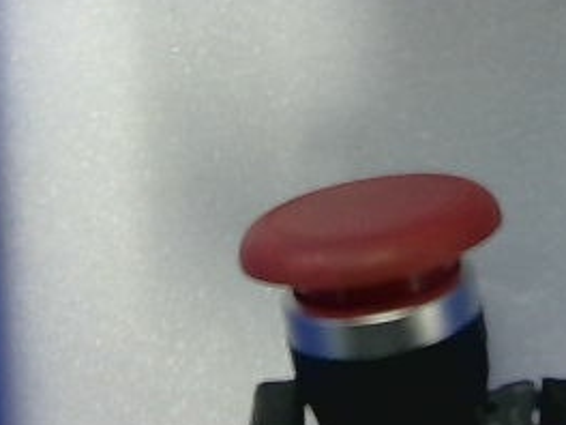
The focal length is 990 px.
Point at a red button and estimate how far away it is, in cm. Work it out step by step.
Location: (376, 243)
Edges: (244, 270), (501, 218)
Span in the image = √((501 - 244)² + (270 - 218)²) = 262 px
Real span ≈ 4.0 cm
Depth = focal length · real span / span in the image = 990 · 4.0 / 262 = 15.1 cm
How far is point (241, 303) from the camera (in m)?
0.20
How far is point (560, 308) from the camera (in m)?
0.19
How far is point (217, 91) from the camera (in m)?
0.19
